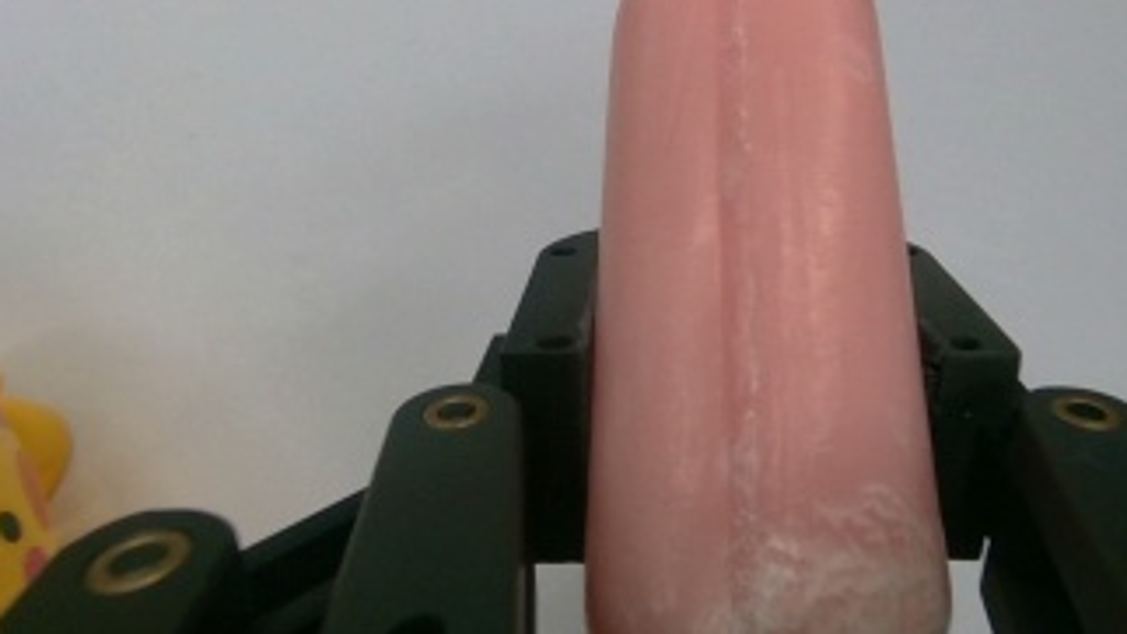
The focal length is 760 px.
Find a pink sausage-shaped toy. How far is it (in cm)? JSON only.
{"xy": [768, 597], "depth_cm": 6.7}
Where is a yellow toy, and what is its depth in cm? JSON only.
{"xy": [1, 436], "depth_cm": 13.9}
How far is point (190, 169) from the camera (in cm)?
21.2
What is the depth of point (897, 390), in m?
0.08
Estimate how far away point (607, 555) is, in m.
0.07
